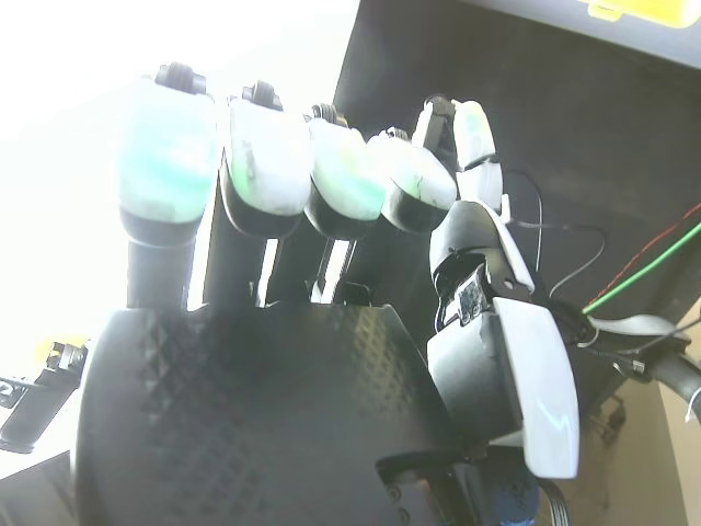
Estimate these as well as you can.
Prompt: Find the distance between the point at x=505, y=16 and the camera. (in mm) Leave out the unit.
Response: 503

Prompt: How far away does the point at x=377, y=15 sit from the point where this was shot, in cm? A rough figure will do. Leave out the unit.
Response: 52

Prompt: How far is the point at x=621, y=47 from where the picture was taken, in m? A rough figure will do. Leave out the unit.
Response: 0.49

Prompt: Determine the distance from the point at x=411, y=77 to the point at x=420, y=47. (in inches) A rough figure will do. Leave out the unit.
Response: 2

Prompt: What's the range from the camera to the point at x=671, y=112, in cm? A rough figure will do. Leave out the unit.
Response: 52

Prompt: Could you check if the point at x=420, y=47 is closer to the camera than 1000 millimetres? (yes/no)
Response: Yes

